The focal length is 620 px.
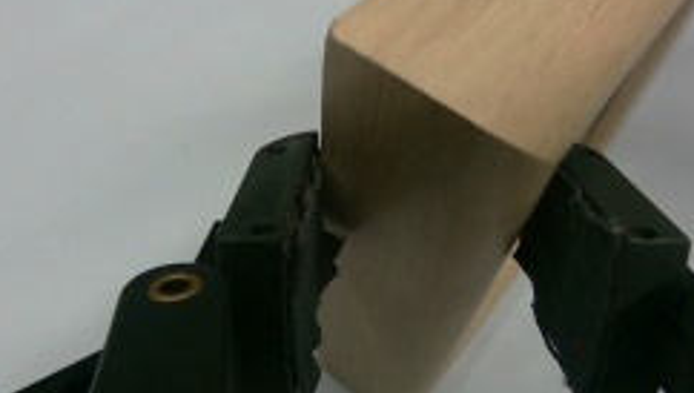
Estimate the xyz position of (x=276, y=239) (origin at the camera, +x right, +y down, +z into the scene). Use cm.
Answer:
(-0.8, 0.5, 7.4)

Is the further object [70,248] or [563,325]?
[70,248]

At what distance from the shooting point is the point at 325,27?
0.830 feet

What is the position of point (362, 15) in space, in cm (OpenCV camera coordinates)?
(0.2, -2.4, 8.0)

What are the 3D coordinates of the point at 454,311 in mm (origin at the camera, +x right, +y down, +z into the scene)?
(17, 18, 101)

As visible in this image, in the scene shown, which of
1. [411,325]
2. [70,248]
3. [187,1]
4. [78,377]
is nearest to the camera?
[78,377]

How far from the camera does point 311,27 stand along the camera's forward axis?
0.25m

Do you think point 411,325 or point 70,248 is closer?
point 411,325

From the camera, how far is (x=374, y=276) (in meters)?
0.11

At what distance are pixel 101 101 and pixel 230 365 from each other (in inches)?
7.42

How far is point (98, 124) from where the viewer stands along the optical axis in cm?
22.3

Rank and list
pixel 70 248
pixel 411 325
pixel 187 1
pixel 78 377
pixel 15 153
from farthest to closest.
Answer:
pixel 187 1 → pixel 15 153 → pixel 70 248 → pixel 411 325 → pixel 78 377

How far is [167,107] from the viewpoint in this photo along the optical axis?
0.747ft

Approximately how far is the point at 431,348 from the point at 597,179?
48 millimetres

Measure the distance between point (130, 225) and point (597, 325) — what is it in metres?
0.16

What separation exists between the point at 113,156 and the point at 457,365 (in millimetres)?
132

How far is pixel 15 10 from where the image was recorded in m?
0.26

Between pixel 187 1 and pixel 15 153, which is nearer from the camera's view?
pixel 15 153

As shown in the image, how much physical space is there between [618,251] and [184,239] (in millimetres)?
150

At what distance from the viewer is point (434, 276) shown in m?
0.10

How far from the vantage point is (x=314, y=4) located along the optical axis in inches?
10.27

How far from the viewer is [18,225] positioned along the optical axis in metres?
0.20

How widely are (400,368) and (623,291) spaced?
0.07 m
